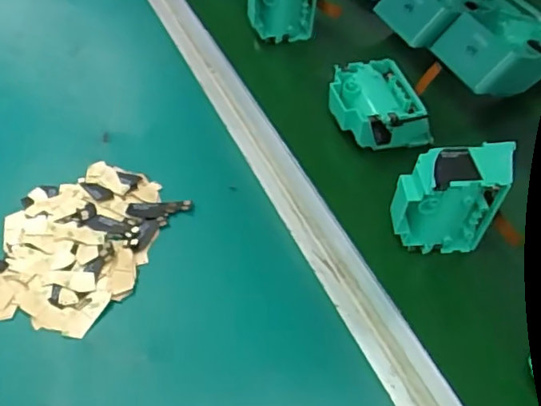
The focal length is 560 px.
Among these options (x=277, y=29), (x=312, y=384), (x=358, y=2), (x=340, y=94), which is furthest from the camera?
(x=358, y=2)

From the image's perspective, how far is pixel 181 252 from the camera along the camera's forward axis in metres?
0.396

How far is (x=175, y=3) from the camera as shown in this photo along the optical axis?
2.052ft

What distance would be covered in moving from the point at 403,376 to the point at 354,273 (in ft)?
0.256

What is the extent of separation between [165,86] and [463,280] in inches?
12.16

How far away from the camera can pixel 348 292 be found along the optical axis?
0.379 metres

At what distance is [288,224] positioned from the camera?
415mm

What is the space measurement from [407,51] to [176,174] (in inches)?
11.54

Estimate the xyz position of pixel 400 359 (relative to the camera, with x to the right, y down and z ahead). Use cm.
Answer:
(8.1, 9.7, 34.7)

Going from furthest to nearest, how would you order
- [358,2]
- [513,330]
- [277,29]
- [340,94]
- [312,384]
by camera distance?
[358,2] → [277,29] → [340,94] → [513,330] → [312,384]

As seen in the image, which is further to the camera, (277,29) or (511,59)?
(277,29)

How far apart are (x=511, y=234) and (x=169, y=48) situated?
1.191ft

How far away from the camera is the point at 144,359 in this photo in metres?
0.338

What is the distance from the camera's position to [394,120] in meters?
0.448

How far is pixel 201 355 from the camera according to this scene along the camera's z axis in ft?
1.128

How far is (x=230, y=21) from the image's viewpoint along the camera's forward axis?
694mm

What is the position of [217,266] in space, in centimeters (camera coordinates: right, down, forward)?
(-3.7, 4.4, 38.9)

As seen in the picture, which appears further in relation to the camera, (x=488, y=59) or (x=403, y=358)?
(x=488, y=59)

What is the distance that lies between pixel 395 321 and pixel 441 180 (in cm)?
9.7

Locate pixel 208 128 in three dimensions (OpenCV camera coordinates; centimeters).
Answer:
(-5.4, -6.5, 48.3)

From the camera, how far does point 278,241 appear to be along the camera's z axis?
40.4 centimetres

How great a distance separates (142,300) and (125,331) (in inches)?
0.97

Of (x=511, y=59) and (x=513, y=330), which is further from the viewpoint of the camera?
(x=511, y=59)
